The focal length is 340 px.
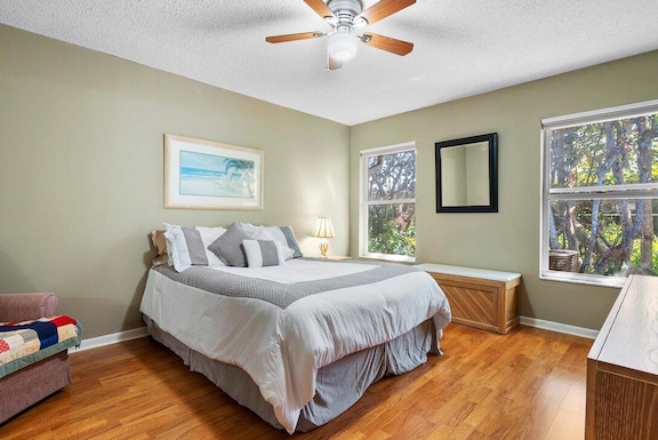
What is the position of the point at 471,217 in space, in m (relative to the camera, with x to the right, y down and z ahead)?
(1.65, -0.03, 4.03)

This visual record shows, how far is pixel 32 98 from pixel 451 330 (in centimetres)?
415

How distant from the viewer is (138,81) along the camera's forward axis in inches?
123

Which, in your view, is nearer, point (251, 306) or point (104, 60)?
point (251, 306)

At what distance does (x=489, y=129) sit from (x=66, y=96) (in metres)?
4.08

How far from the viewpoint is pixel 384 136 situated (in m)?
4.87

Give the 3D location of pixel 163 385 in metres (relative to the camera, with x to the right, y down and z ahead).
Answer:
(-1.10, 1.11, 2.26)

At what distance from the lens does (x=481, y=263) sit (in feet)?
12.9

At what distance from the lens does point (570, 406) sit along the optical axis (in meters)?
2.08

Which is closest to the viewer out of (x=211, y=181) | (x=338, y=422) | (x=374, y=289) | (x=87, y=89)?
(x=338, y=422)

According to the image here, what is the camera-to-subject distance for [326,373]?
190cm

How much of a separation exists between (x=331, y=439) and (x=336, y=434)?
1.8 inches

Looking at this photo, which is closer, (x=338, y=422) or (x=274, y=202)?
(x=338, y=422)

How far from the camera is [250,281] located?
220cm

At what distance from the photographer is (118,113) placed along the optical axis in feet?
9.88

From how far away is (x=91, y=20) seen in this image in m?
2.43

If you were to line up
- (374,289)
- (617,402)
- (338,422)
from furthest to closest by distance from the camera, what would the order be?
(374,289) > (338,422) > (617,402)

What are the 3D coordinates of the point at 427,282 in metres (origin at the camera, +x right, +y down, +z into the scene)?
(0.76, 0.49, 2.68)

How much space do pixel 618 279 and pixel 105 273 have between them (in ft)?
15.1

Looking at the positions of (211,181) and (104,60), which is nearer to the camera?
(104,60)

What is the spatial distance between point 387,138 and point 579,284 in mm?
2774

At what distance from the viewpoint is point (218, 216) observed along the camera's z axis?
3697 millimetres

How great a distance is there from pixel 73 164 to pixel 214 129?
1.34 m
